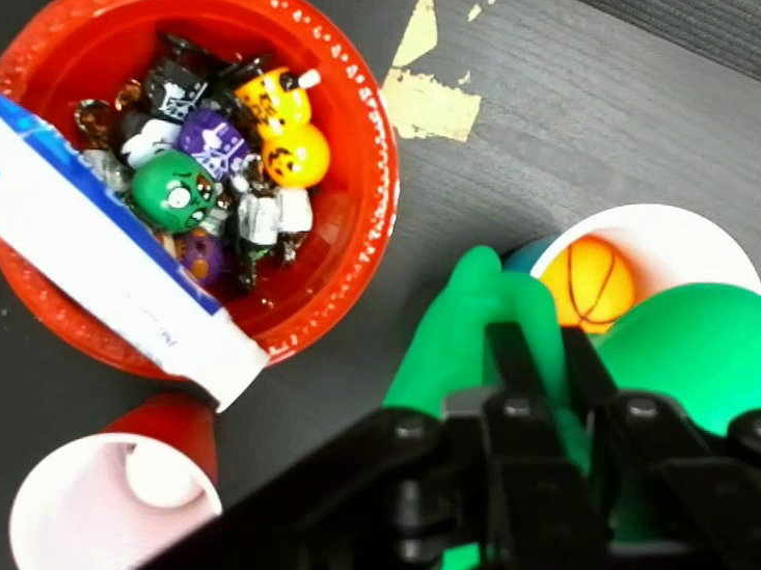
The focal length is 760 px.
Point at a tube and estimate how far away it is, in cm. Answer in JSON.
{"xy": [72, 228], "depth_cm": 29.6}
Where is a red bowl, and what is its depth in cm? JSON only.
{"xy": [377, 177], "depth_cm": 33.3}
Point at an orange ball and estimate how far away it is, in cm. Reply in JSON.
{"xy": [589, 280], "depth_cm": 34.5}
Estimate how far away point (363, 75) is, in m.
0.33
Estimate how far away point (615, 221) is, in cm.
29.4
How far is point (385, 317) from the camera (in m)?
0.39
